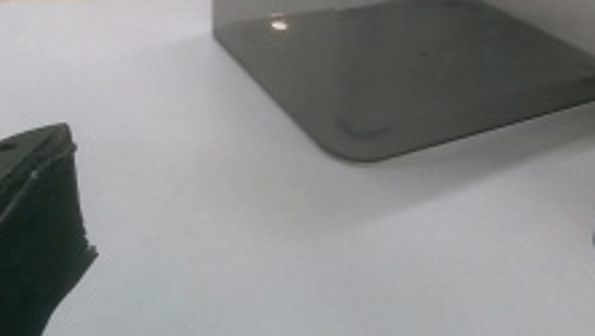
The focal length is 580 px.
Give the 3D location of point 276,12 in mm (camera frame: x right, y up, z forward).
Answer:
(-10, 75, 273)

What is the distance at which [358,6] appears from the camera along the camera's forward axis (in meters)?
0.22

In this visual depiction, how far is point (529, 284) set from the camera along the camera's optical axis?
0.701 feet

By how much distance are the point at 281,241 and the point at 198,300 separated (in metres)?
0.04

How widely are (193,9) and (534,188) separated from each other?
241 mm

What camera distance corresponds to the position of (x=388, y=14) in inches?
8.52

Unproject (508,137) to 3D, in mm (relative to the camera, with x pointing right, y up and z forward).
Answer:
(104, 16, 289)

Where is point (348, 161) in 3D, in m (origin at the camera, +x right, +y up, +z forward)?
(0.022, 0.003, 0.261)

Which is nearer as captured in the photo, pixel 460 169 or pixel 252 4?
pixel 460 169

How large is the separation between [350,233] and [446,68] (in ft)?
0.27

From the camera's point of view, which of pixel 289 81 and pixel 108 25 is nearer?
pixel 289 81

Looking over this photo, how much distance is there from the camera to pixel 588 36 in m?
0.28

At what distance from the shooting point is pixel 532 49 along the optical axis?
0.27 metres

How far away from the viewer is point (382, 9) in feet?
0.71

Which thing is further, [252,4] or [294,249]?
[252,4]

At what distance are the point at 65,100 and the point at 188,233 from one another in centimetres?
11.3

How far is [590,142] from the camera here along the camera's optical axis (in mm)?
295

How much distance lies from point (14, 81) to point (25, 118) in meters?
0.04

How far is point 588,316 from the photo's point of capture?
0.672 ft

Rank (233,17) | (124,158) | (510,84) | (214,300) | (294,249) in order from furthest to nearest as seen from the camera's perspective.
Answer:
(233,17), (510,84), (124,158), (294,249), (214,300)

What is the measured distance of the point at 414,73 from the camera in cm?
24.0

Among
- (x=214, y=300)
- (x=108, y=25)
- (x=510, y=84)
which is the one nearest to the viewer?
(x=214, y=300)
